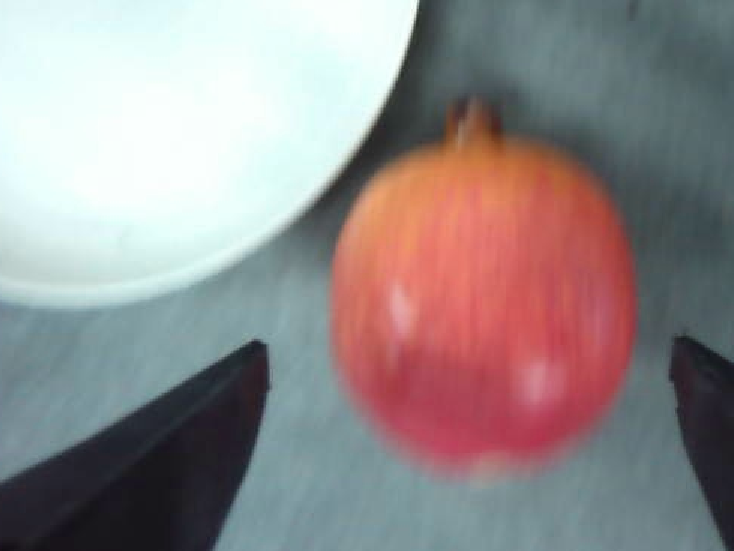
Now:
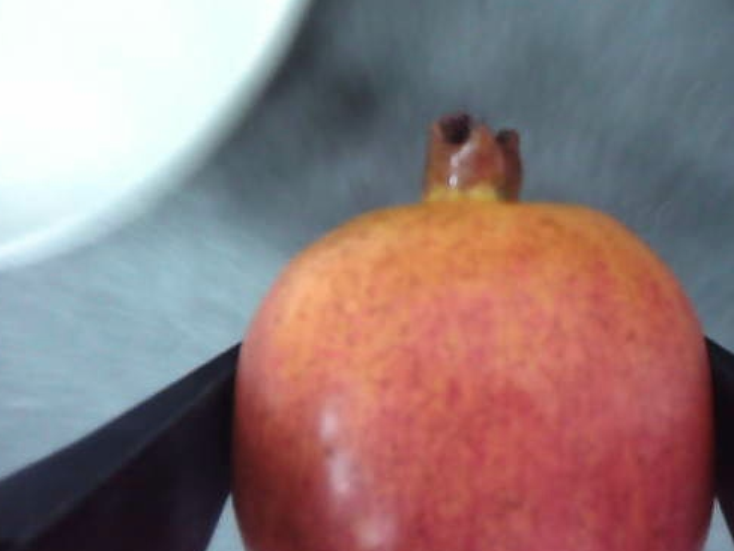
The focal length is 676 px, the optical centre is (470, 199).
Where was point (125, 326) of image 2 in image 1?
hidden
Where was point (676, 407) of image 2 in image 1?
moved
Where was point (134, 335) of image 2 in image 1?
hidden
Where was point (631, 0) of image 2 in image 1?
[621, 82]
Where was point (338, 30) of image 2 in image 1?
[410, 116]
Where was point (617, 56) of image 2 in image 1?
[615, 121]
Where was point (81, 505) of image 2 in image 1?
on the gripper
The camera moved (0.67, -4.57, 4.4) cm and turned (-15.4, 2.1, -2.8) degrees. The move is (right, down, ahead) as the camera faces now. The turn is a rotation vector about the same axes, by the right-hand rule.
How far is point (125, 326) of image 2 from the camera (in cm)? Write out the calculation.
In image 1: hidden, so can't triangulate
Depth ~ 17.5 cm
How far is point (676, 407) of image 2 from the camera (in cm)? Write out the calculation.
In image 1: it moved, so can't triangulate
Depth ~ 8.8 cm
